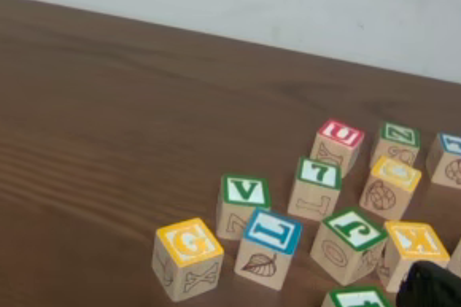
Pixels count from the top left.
**Question:** Hey, how wide's the blue-lettered cube @ (272, 233)? Roughly is fine.
**Answer:** 3 centimetres.

**Question:** Find the real distance, not the image one, between the block @ (188, 260) and the blue-lettered cube @ (272, 233). Roughly is fine.
**Answer:** 6 centimetres.

**Question:** Estimate the camera's range to the block @ (188, 260). Roughly is fine.
**Answer:** 28 centimetres.

**Question:** Looking at this photo, what's the depth of the blue-lettered cube @ (272, 233)? Roughly is fine.
**Answer:** 30 centimetres.

